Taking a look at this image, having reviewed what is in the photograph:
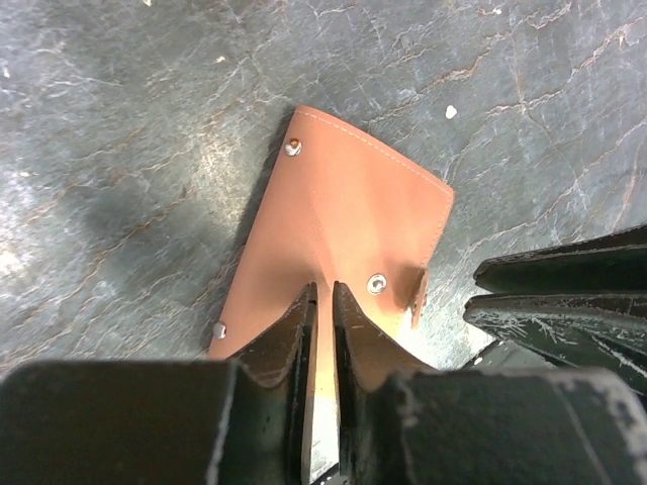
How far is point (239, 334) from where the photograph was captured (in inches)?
5.79

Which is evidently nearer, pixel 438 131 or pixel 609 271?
pixel 609 271

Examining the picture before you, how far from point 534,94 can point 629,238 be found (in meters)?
0.13

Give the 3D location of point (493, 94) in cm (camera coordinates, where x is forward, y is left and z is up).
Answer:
(20.6, -8.6, 7.8)

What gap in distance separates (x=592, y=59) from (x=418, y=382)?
292 mm

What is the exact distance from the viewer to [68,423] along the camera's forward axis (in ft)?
0.10

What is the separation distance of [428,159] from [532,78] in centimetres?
8.7

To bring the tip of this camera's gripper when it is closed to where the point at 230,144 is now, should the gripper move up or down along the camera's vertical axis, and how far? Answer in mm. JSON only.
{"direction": "up", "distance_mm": 55}

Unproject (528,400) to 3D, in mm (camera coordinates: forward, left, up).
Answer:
(32, -16, -13)

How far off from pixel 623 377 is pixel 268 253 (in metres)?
0.13

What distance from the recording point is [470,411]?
0.03 m

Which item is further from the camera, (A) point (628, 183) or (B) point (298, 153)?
(A) point (628, 183)

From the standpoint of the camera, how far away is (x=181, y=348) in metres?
0.15

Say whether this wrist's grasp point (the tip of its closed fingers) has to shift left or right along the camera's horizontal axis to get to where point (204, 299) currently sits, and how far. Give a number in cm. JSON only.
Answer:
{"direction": "left", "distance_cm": 4.6}

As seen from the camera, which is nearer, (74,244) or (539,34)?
(74,244)

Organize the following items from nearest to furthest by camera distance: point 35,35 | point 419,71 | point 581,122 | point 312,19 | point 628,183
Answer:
point 35,35, point 312,19, point 419,71, point 581,122, point 628,183

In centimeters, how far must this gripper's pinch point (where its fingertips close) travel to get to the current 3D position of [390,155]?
6.0

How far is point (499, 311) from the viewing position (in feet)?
0.44

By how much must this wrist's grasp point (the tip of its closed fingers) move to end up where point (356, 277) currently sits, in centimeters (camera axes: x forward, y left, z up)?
(1.1, -1.3, 0.6)

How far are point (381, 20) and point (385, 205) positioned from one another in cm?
7.7

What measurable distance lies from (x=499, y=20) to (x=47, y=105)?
0.656 feet

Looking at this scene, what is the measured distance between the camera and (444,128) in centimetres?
19.3

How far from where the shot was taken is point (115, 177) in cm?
12.6

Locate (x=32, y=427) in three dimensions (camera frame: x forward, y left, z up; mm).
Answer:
(30, 23, -14)

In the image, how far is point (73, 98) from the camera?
116mm

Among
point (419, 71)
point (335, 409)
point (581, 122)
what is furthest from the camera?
point (581, 122)

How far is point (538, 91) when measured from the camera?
0.734ft
